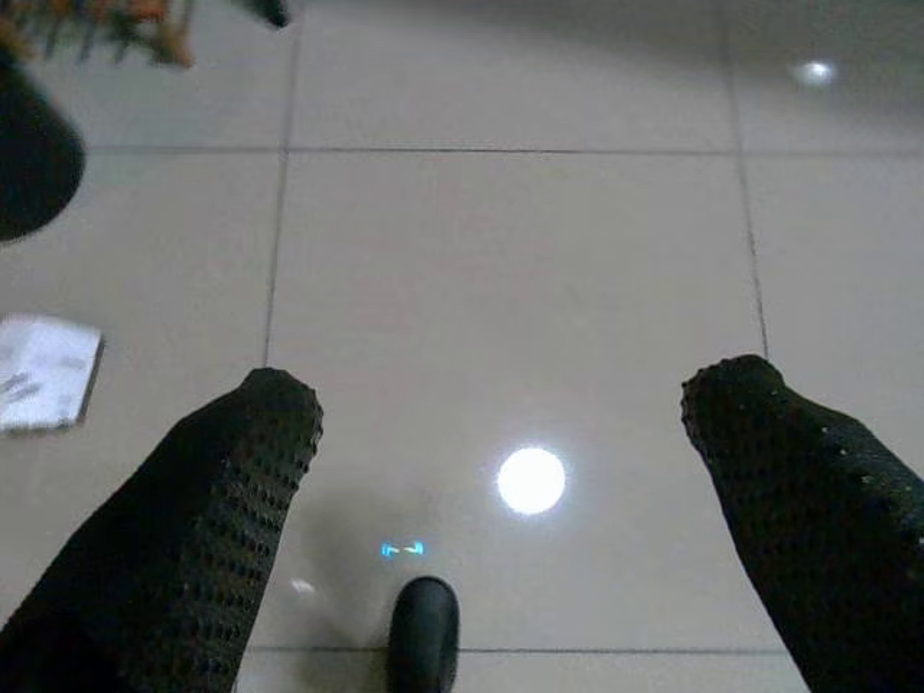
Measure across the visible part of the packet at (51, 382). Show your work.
Physical size ≈ 11.9 cm
Endpoints: (51, 316), (51, 429)
Size in pixels = 429 − 316 = 113 px
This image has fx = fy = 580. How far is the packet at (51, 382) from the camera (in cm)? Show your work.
Distance from the camera = focal length × physical size / size in pixels = 580 × 11.9 / 113 = 61.1 cm
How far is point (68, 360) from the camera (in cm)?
61.1
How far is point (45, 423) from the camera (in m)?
0.593
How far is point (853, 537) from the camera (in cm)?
6.3
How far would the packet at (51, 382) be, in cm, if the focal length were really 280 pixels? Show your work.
Distance from the camera = focal length × physical size / size in pixels = 280 × 11.9 / 113 = 29.5 cm
